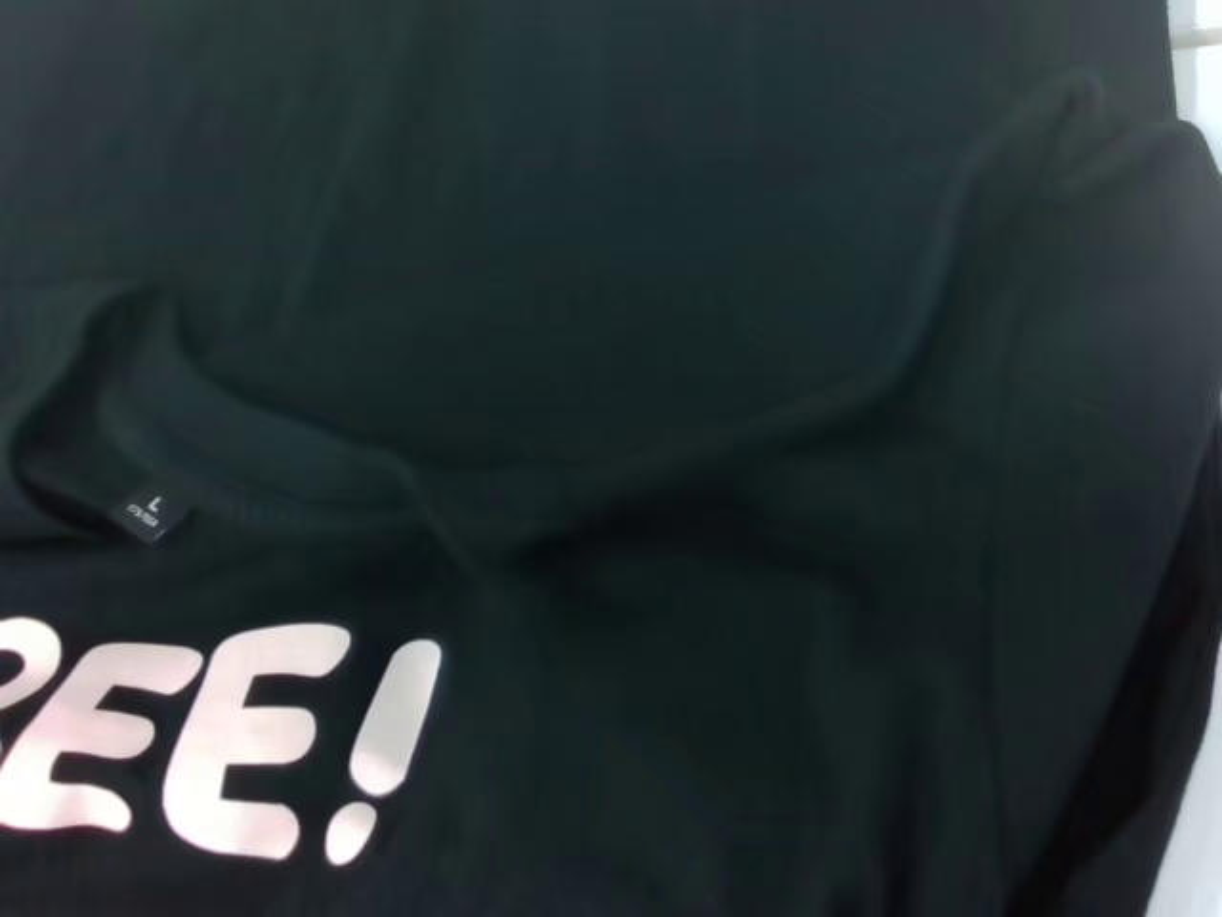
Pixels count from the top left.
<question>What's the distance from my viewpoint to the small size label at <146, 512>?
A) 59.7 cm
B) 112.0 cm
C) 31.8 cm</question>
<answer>C)</answer>
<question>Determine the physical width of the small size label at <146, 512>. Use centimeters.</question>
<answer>1.5 cm.</answer>
